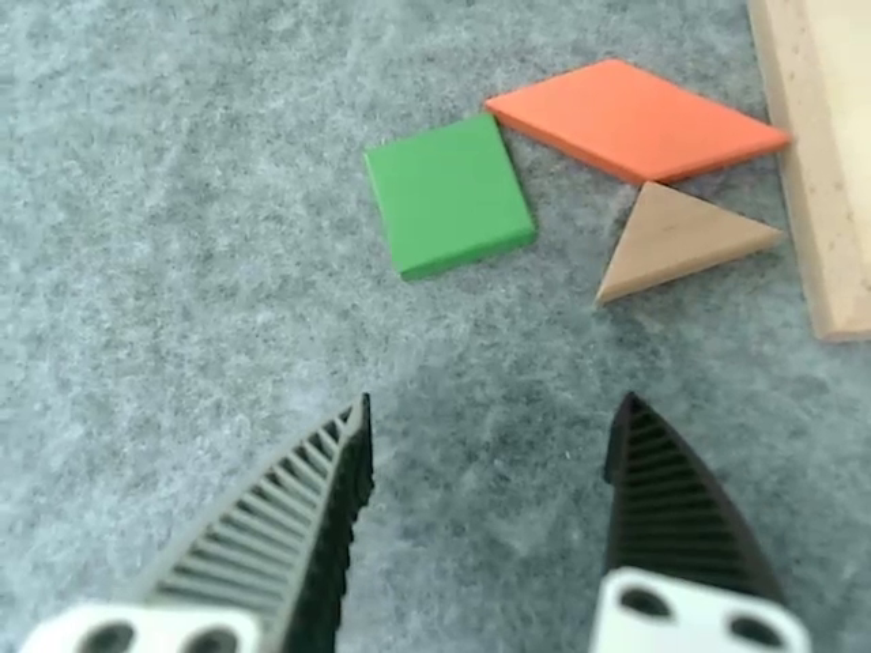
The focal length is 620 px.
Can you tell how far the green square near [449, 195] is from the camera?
It's roughly 14 cm from the lens.
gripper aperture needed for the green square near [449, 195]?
3 cm or so.
